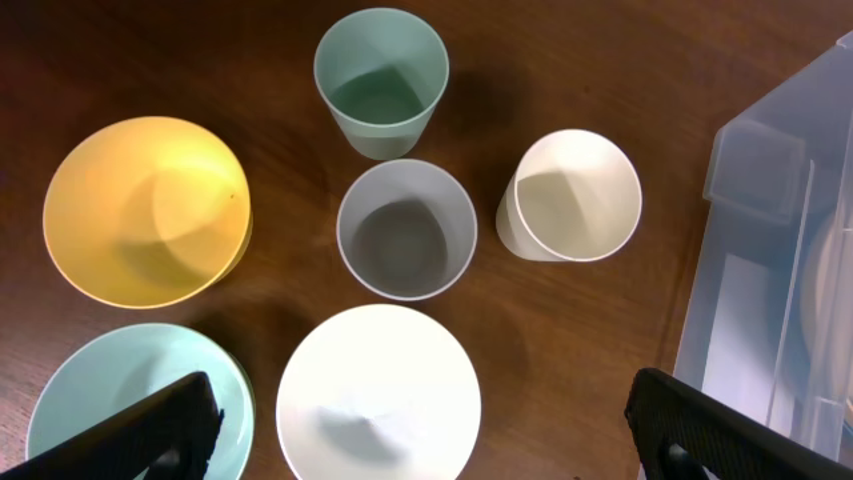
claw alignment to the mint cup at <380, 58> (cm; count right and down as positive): -3.2, -5.5
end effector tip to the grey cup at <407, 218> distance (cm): 22.3
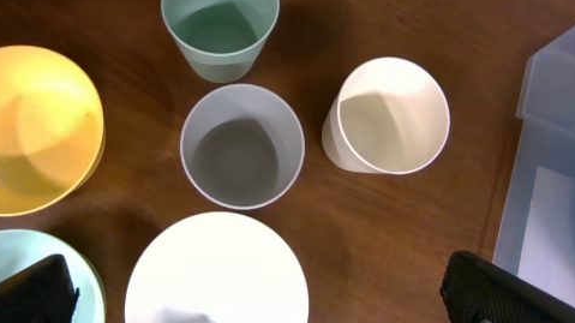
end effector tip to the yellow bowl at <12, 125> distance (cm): 29.1
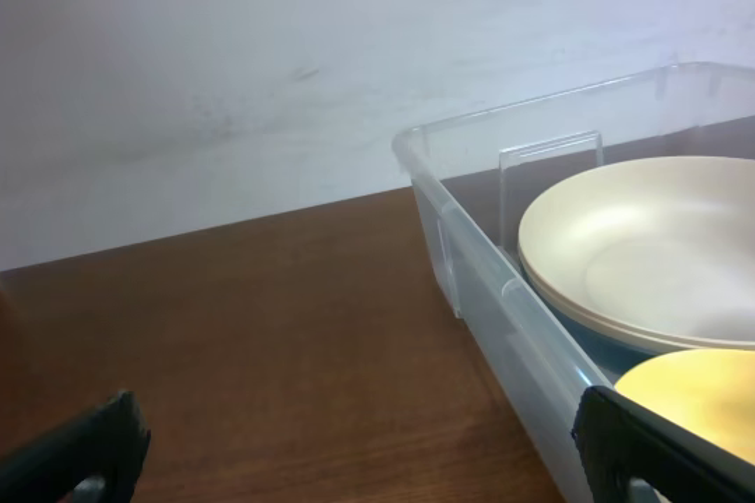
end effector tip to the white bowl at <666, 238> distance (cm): 35.3
